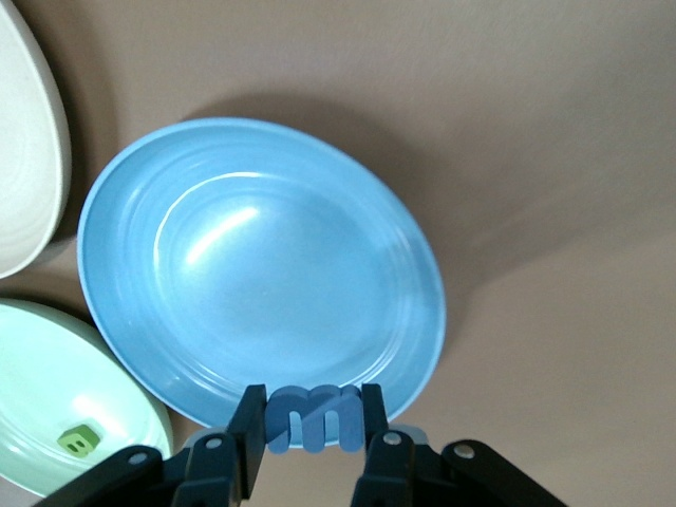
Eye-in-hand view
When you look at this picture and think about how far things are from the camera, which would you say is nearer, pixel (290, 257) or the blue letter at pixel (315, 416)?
the blue letter at pixel (315, 416)

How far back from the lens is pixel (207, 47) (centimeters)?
18.6 centimeters

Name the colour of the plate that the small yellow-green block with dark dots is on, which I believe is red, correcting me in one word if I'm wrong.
Green

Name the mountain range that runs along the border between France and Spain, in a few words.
The Pyrenees

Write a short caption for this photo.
Gripper holding a letter over plates

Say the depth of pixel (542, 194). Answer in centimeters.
18.9 centimeters

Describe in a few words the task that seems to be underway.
Sorting small items onto plates by colour

